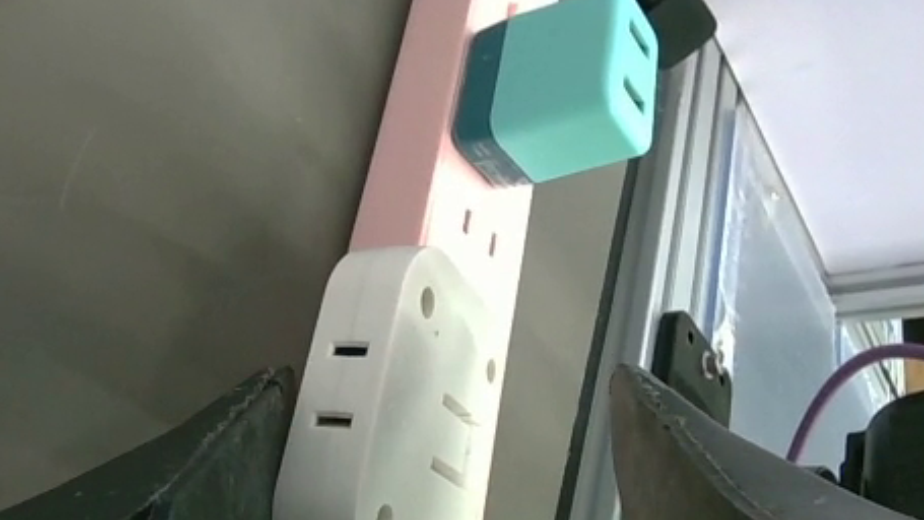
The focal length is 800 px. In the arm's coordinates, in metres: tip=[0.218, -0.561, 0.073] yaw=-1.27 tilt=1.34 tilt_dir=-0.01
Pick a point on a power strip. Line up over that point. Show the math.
Power strip: pixel (427, 200)
Spot straight below the gripper: (441, 385)
Offset right in the image ≈ 0.022 m
Offset up in the image ≈ 0.052 m
Image right, in the arm's axes = (cos(yaw), sin(yaw)) = (cos(-1.27), sin(-1.27)) = (0.296, -0.955)
Image up, in the arm's axes = (-sin(yaw), cos(yaw)) = (0.955, 0.296)
Move = offset right × image right + offset up × image up = 0.022 × (0.296, -0.955) + 0.052 × (0.955, 0.296) = (0.056, -0.006) m
New position = tip + move = (0.218, -0.561) + (0.056, -0.006) = (0.274, -0.567) m
Distance to move = √(0.056² + (-0.006)²) = 0.056 m
Lined up to begin with (within 0.02 m)? 0.056 ≥ 0.02, so no
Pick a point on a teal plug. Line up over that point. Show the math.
Teal plug: pixel (559, 88)
Spot straight below the gripper: (441, 385)
Offset right in the image ≈ 0.029 m
Offset up in the image ≈ 0.075 m
Image right, in the arm's axes = (cos(yaw), sin(yaw)) = (cos(-1.27), sin(-1.27)) = (0.296, -0.955)
Image up, in the arm's axes = (-sin(yaw), cos(yaw)) = (0.955, 0.296)
Move = offset right × image right + offset up × image up = 0.029 × (0.296, -0.955) + 0.075 × (0.955, 0.296) = (0.080, -0.005) m
New position = tip + move = (0.218, -0.561) + (0.080, -0.005) = (0.298, -0.566) m
Distance to move = √(0.080² + (-0.005)²) = 0.080 m
Lined up to begin with (within 0.02 m)? 0.080 ≥ 0.02, so no
